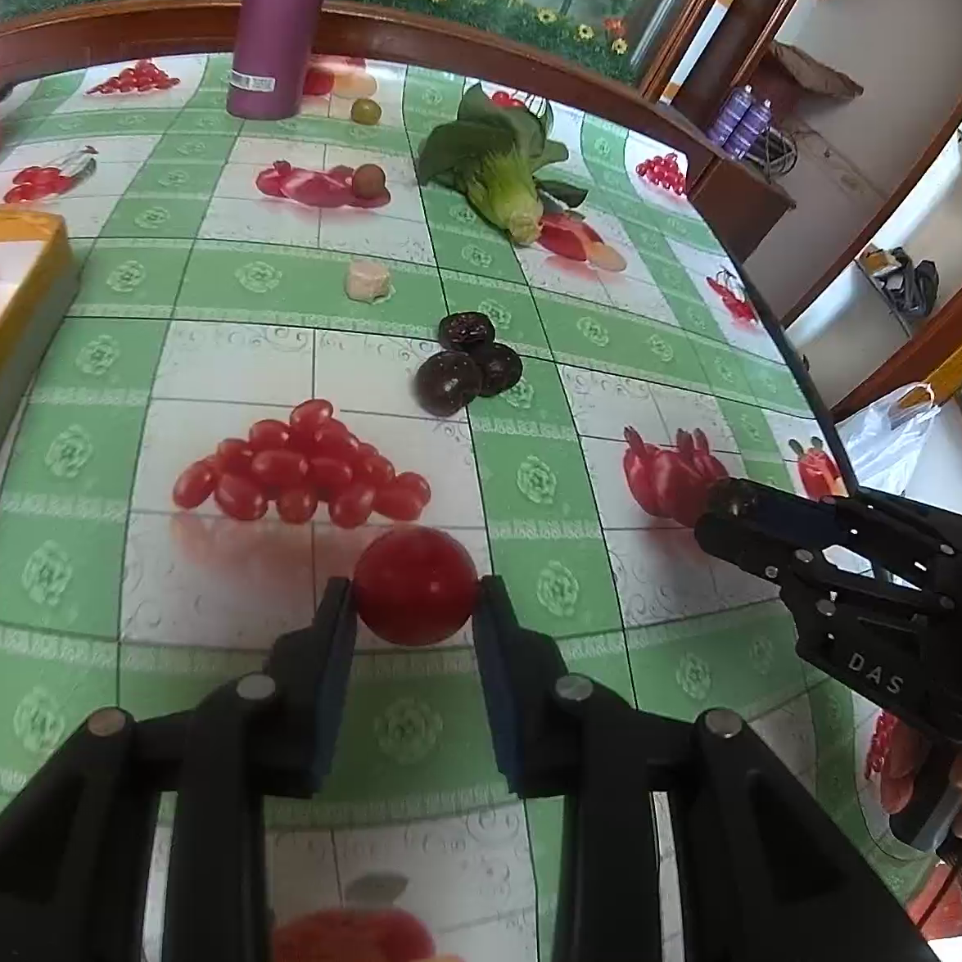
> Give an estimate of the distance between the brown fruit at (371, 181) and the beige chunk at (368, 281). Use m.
roughly 0.102m
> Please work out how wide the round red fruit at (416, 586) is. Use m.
roughly 0.028m
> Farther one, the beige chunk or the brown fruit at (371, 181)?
the brown fruit
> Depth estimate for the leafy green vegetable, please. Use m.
roughly 0.284m
